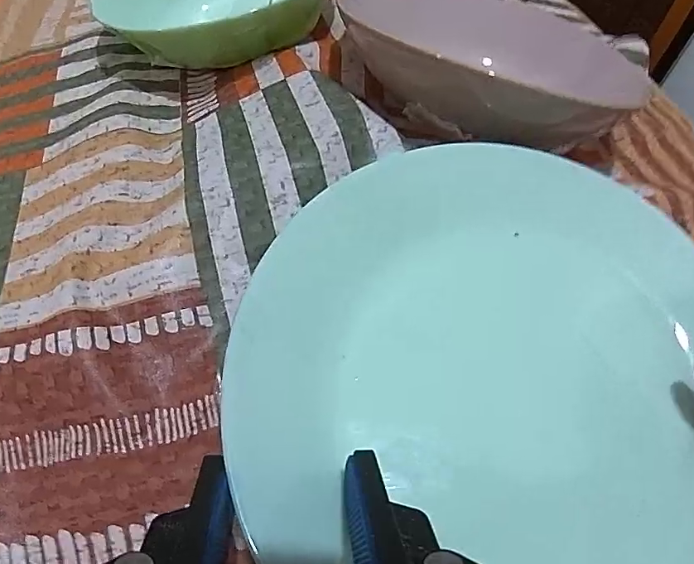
Looking at the spot at pixel x=603, y=21 and the spot at pixel x=400, y=407, the camera sits closer to the spot at pixel x=400, y=407.
From where the picture was taken, the spot at pixel x=301, y=161 is about 19.8 cm away.
The spot at pixel x=90, y=422 lies at roughly 14.9 cm from the camera.
For the spot at pixel x=86, y=334 versus the spot at pixel x=59, y=5, closer to the camera is the spot at pixel x=86, y=334.
The 3D distance between the spot at pixel x=86, y=334 and the spot at pixel x=90, y=422 comes to 3.3 cm.
